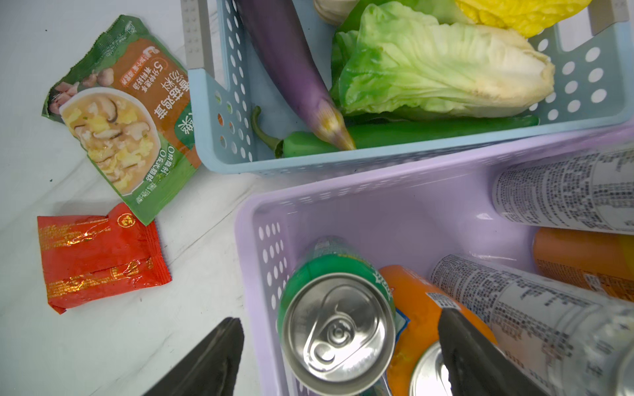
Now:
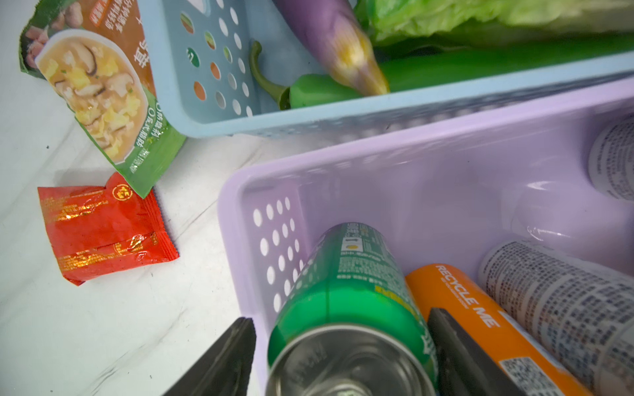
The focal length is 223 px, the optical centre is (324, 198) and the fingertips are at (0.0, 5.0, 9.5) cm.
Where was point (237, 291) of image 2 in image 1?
[246, 288]
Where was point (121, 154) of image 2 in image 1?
[129, 187]
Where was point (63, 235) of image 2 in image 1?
[61, 260]
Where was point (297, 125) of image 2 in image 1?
[291, 167]
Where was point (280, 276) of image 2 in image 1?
[275, 282]
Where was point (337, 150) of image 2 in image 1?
[321, 184]
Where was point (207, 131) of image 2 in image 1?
[231, 170]
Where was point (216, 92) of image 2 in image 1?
[231, 142]
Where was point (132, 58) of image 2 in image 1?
[152, 112]
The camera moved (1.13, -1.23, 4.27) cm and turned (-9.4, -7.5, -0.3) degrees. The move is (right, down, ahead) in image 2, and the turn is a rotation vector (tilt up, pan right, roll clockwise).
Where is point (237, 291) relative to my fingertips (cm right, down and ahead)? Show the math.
Same point in image 1: (246, 288)
Lens distortion: small
With the camera's turn undone = (246, 288) rotated by (9.4, 7.5, 0.3) degrees = (280, 245)
Shift in y = 245 − 291 = -46 px
Pixels from centre = 245 − 198 = 47 px
Depth = (focal length × move down − pixels from centre × move ahead) ÷ shift = (223 × (-1.23) − 47 × 4.27) ÷ (-46) = (-274.29 − 200.69) ÷ (-46) = -474.98 ÷ (-46) = 10.3 cm
Right of the camera ≈ -4.0 cm
Down from the camera ≈ 4.0 cm
From the fingertips = (right, down, depth) − fingertips = (-4.0, 4.0, 10.3) − (0.0, 5.0, 9.5) = (-4.0, -1.0, 0.8) cm
Would closing now pinch that exact spot? maybe
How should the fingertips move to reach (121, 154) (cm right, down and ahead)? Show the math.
Same point in image 1: (129, 187)
Lens distortion: small
With the camera's turn undone = (129, 187) rotated by (9.4, 7.5, 0.3) degrees = (172, 152)
Shift in x = 172 − 121 = 51 px
Pixels from centre = 172 − 324 = -152 px
Depth = (focal length × move right − pixels from centre × move ahead) ÷ shift = (223 × 1.13 − (-152) × 4.27) ÷ 51 = (251.99 − (-649.04)) ÷ 51 = 901.03 ÷ 51 = 17.7 cm
Right of the camera ≈ -16.3 cm
Down from the camera ≈ -3.3 cm
From the fingertips = (right, down, depth) − fingertips = (-16.3, -3.3, 17.7) − (0.0, 5.0, 9.5) = (-16.3, -8.3, 8.2) cm
Would closing now pinch that exact spot? no
